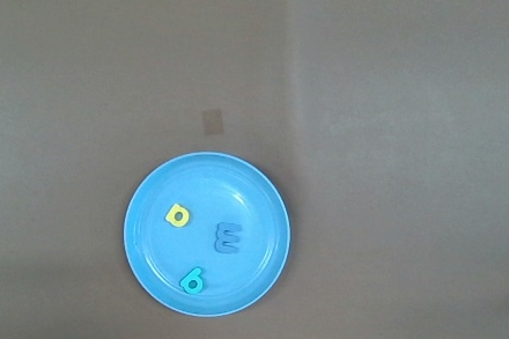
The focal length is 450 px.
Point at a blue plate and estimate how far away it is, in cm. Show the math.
Pixel: (207, 230)
Edges: (148, 176), (265, 293)
Span in pixels = sqrt((265 - 148)^2 + (293 - 176)^2) = 165 px
Actual span ≈ 19.9 cm
Depth = focal length * actual span / span in pixels = 450 * 19.9 / 165 = 54.3 cm
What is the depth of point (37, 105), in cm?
54.1
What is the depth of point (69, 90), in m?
0.539
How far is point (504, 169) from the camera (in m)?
0.549
